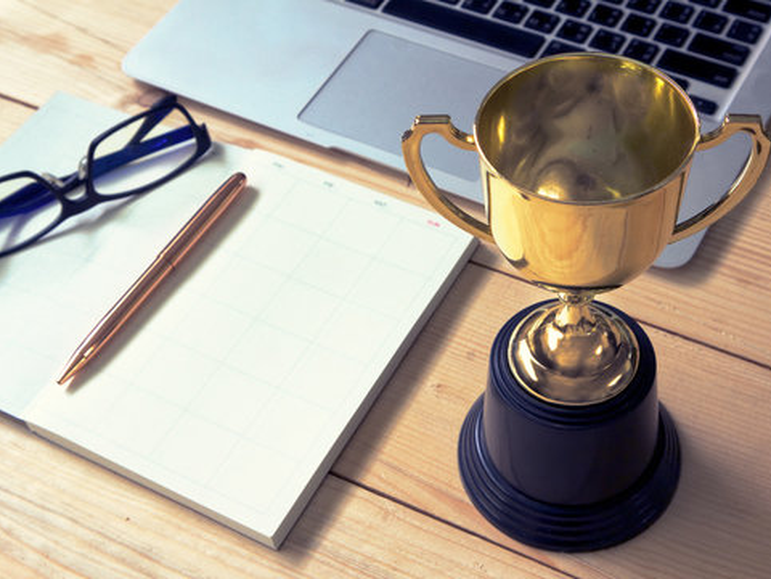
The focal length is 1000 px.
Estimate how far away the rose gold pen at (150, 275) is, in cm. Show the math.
Edge pixels: (244, 173), (57, 385)
Actual span across the line of sight ≈ 17.7 cm
Apparent span = √((244 - 57)² + (385 - 173)²) = 283 px
Depth = focal length × actual span / apparent span = 1000 × 17.7 / 283 = 62.5 cm
